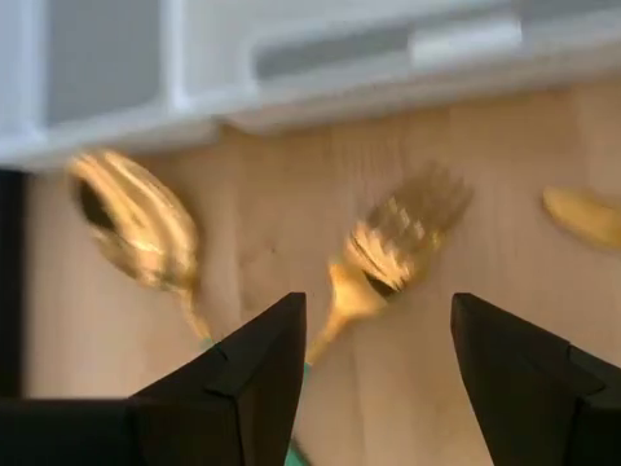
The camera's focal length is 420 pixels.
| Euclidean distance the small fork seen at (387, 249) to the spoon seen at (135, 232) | 0.103 meters |
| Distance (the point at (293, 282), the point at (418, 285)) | 0.051 meters |
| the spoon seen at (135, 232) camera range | 0.177 meters |
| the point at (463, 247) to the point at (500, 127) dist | 0.049 meters |
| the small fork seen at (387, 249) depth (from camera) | 0.145 meters |
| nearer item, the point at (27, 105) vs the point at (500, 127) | the point at (500, 127) |
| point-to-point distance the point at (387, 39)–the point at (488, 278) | 0.105 meters |
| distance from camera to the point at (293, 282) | 0.174 meters |
